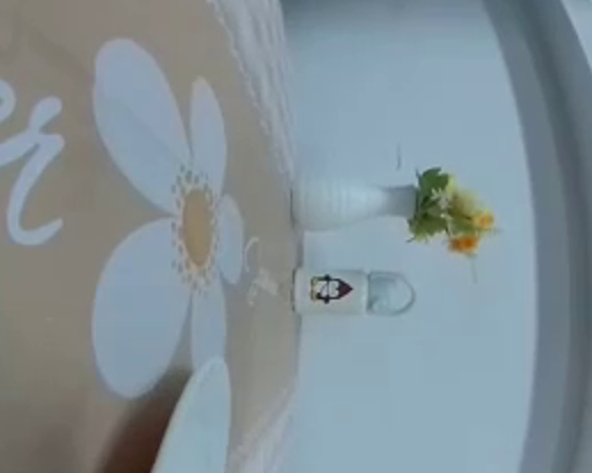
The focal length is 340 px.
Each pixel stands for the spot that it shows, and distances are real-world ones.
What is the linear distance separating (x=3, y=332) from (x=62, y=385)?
0.02 metres

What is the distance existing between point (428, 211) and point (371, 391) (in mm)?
410

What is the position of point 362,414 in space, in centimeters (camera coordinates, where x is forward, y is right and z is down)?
(69.8, 16.0, 37.9)

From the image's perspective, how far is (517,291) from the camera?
2.481 feet

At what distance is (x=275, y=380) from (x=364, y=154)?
24.84 inches

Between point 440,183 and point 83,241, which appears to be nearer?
point 83,241

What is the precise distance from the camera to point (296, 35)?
1.02 m

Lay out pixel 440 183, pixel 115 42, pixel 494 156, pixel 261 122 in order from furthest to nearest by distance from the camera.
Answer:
pixel 494 156
pixel 440 183
pixel 261 122
pixel 115 42

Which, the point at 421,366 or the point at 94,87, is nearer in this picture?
the point at 94,87

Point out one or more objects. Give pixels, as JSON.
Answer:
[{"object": "plate", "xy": [186, 449]}]

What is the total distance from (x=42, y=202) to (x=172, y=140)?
0.266ft

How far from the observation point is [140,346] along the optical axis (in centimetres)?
10.4

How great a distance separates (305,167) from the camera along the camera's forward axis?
878 millimetres

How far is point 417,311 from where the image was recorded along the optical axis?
759 mm

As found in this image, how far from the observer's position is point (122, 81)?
0.10 m

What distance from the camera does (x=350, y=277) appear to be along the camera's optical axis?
591mm

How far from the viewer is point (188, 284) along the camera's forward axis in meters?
0.15

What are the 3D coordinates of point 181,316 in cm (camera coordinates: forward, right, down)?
(14.1, -4.9, 3.4)
